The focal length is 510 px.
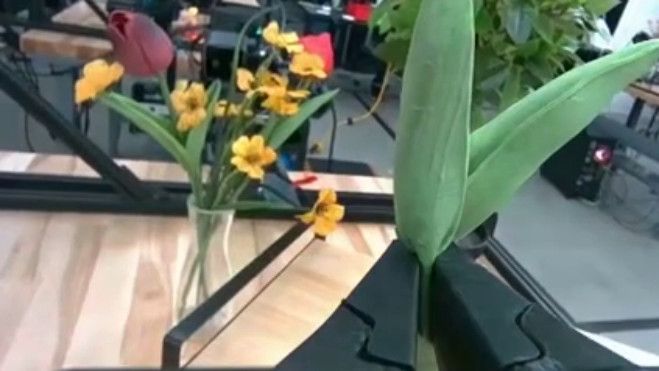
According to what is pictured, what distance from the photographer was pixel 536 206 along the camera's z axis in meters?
3.24

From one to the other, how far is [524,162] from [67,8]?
2120mm

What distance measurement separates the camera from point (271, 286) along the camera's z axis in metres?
0.38

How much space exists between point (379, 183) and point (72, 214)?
0.49 meters

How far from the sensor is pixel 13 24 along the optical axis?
158.4cm

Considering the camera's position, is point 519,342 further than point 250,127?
No

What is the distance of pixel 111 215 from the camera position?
0.71 metres

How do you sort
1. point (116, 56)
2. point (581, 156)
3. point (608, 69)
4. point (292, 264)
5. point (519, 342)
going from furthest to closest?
point (581, 156)
point (292, 264)
point (116, 56)
point (608, 69)
point (519, 342)

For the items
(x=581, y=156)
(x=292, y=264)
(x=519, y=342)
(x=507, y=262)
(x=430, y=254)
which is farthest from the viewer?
(x=581, y=156)

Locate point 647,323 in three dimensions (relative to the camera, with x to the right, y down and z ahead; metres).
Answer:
(1.482, 0.646, 2.217)

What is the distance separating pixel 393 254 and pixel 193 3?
1.87 metres

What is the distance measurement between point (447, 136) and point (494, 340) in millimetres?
49

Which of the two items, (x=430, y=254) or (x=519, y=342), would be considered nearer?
(x=519, y=342)

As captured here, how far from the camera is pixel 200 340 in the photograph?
30.1cm

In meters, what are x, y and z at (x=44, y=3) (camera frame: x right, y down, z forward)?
(-0.929, -0.597, 1.758)

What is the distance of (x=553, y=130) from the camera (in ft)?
0.38

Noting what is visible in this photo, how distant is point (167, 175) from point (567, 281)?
226.3 centimetres

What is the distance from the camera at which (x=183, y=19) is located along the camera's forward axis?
1751 millimetres

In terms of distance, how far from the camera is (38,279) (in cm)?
57.3

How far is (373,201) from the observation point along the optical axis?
2.752 feet

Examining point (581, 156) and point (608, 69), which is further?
point (581, 156)

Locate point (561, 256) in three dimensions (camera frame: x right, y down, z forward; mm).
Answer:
(1286, 393, 2690)

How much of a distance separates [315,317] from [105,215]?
17.90 inches
